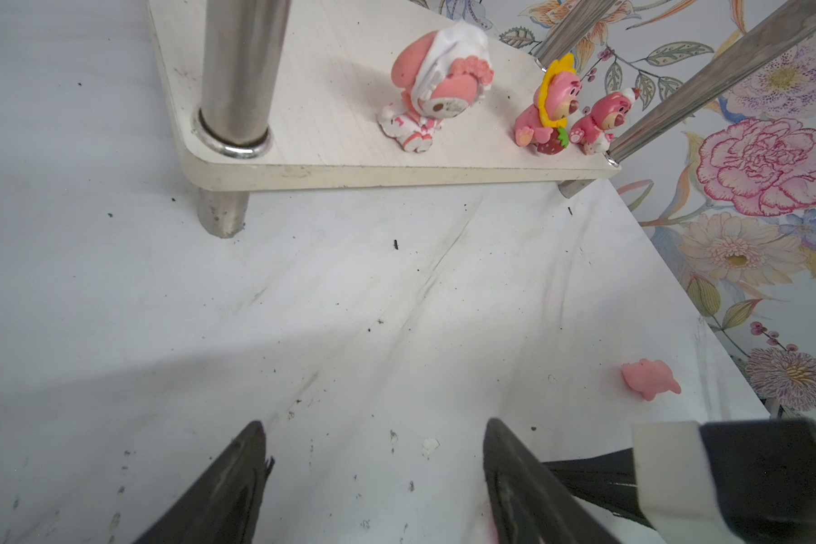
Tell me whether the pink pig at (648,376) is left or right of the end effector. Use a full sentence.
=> The pink pig at (648,376) lies to the gripper's right.
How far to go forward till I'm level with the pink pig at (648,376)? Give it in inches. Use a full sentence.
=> The remaining forward travel before the fingers are even with the pink pig at (648,376) is 5.9 inches.
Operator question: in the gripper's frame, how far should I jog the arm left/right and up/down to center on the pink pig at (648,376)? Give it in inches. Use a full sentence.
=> To line the gripper up with the pink pig at (648,376) in its own frame, it should move 10.3 inches right and 5.2 inches down.
